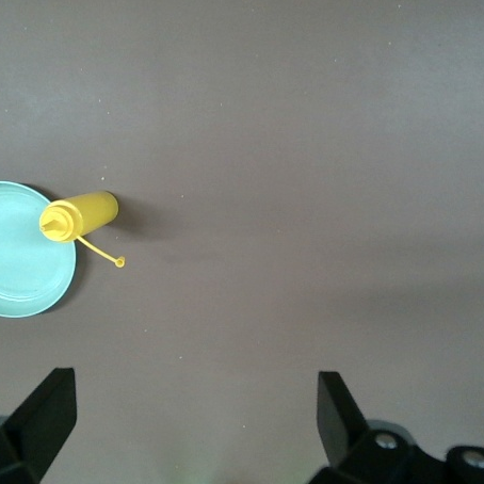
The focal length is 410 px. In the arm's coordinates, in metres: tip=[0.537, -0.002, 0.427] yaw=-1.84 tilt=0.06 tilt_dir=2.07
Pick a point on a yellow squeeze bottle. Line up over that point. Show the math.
Yellow squeeze bottle: pixel (77, 216)
Spot straight below the gripper: (230, 224)
Offset right in the picture ≈ -0.169 m
Offset up in the picture ≈ 0.028 m
Picture right, in the arm's axes = (cos(yaw), sin(yaw)) = (cos(-1.84), sin(-1.84)) = (-0.266, -0.964)
Picture up, in the arm's axes = (-sin(yaw), cos(yaw)) = (0.964, -0.266)
Move = offset right × picture right + offset up × picture up = -0.169 × (-0.266, -0.964) + 0.028 × (0.964, -0.266) = (0.072, 0.155) m
New position = tip + move = (0.537, -0.002) + (0.072, 0.155) = (0.609, 0.153) m
Distance to move = √(0.072² + 0.155²) = 0.171 m
Already lined up (within 0.02 m)? 0.171 ≥ 0.02, so no
